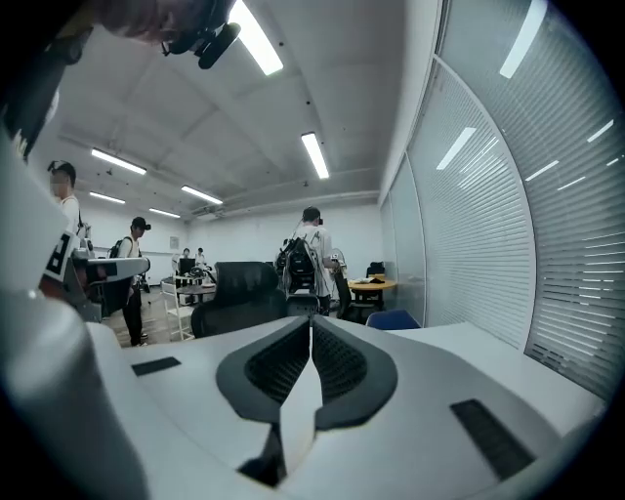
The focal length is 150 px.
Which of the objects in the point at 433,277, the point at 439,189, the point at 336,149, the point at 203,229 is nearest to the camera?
the point at 439,189

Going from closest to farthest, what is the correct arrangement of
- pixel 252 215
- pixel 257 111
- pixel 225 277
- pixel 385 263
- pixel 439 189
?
pixel 225 277 < pixel 439 189 < pixel 257 111 < pixel 385 263 < pixel 252 215

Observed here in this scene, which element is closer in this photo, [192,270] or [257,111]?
[257,111]

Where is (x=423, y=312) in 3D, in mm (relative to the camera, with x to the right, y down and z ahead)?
(1168, 715, 1278)

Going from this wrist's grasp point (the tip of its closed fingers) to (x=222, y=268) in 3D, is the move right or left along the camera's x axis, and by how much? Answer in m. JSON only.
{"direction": "left", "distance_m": 0.323}

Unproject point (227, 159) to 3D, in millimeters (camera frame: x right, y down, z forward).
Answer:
(-2175, -2174, 3120)

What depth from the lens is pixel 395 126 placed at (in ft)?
4.828

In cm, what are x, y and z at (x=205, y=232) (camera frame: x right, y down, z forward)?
(-450.3, -53.4, 538.9)

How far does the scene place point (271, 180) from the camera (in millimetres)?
4313

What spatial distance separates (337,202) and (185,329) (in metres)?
4.504

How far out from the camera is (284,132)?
2.566 m

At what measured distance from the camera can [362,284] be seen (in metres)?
2.462

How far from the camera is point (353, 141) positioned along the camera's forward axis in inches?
106.46

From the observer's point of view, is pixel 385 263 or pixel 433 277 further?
pixel 385 263

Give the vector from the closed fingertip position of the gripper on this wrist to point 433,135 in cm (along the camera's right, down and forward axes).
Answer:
(95.8, -93.0, 70.5)

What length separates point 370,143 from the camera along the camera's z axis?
2678mm

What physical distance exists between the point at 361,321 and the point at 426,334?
3.756 feet

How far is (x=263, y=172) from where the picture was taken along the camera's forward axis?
3.886m

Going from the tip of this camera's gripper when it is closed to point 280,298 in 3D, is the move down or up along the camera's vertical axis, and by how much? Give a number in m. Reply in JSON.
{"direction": "down", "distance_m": 0.233}

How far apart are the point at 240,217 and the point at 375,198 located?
4470mm

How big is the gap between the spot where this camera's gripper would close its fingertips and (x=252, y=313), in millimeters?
589

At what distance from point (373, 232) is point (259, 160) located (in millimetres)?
3537

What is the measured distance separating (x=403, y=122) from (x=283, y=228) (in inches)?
152.33

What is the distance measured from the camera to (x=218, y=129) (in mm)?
2181

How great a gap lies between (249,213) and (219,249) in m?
1.889

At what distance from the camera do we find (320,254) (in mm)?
1279

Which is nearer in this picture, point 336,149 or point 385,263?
point 336,149
